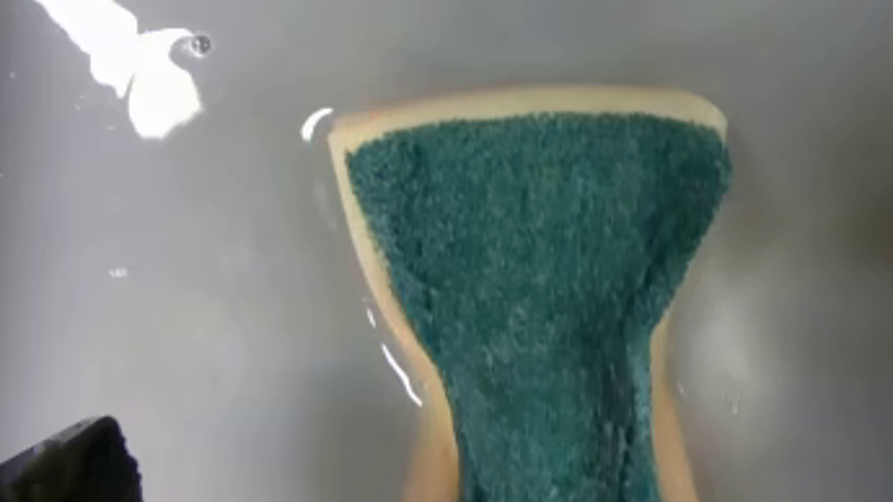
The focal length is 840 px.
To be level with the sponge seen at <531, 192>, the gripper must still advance 2.4 centimeters.
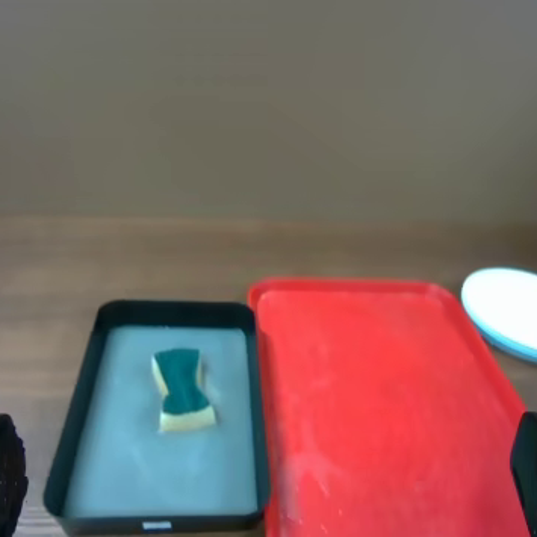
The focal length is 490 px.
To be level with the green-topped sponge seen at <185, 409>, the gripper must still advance 30.1 centimeters.
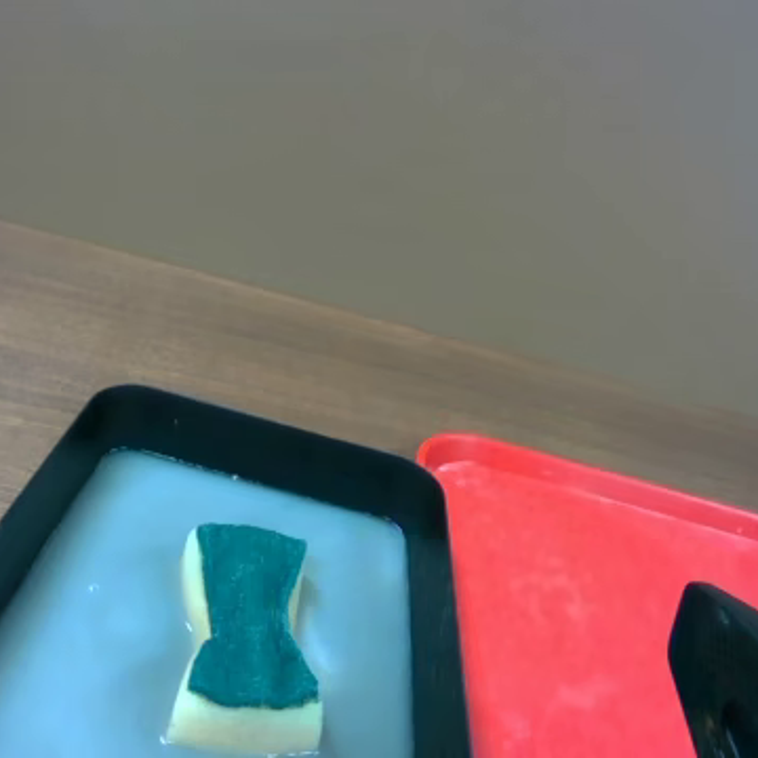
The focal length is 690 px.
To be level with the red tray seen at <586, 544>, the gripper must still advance 25.8 centimeters.
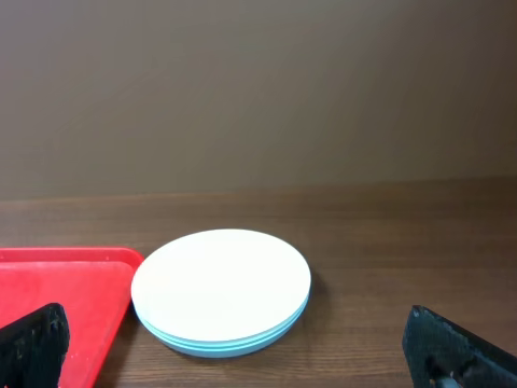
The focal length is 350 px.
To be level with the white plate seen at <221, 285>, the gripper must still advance 22.6 centimeters.
